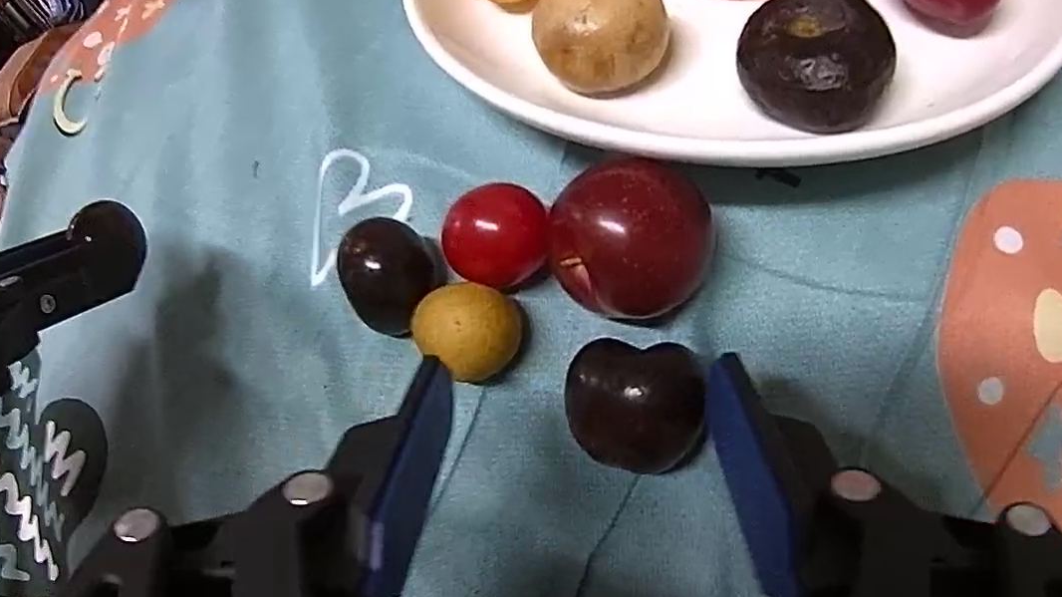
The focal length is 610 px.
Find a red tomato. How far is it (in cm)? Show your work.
Pixel: (494, 234)
Endpoints: (482, 284), (513, 183)
Size in pixels = √((513 − 482)² + (284 − 183)²) = 106 px
Physical size ≈ 2.7 cm
Depth = focal length × physical size / size in pixels = 610 × 2.7 / 106 = 15.5 cm
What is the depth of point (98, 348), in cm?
19.7
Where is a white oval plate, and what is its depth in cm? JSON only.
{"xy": [1039, 42], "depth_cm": 13.2}
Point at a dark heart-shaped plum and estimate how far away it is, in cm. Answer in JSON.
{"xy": [638, 412], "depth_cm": 12.0}
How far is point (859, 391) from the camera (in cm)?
12.8
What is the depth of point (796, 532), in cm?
6.8
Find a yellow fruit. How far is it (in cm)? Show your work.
Pixel: (467, 331)
Endpoints: (416, 305), (517, 355)
Size in pixels = √((517 − 416)² + (355 − 305)²) = 113 px
Physical size ≈ 2.8 cm
Depth = focal length × physical size / size in pixels = 610 × 2.8 / 113 = 15.1 cm
